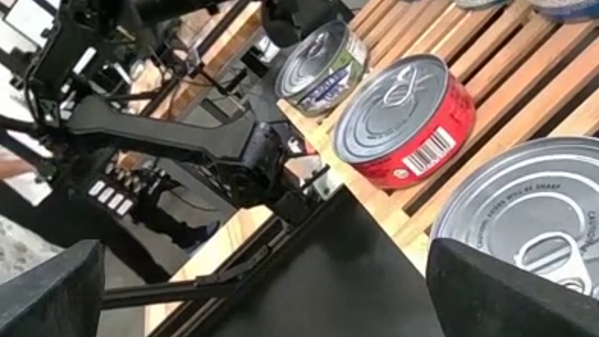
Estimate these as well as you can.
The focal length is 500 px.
Operator: If the goal is clearance from the silver can near (561, 217), is the correct sideways move for the gripper right or left?
Robot: left
Operator: So to get the red can near (404, 119) to the silver can near (561, 217), are we moving it closer to the camera or farther from the camera?
Robot: closer
Operator: which direction should the gripper slide sideways so it gets farther from the red can near (404, 119)?
Robot: left
Operator: To get the red can near (404, 119) onto the silver can near (561, 217), is the required image direction down or up?
Robot: down
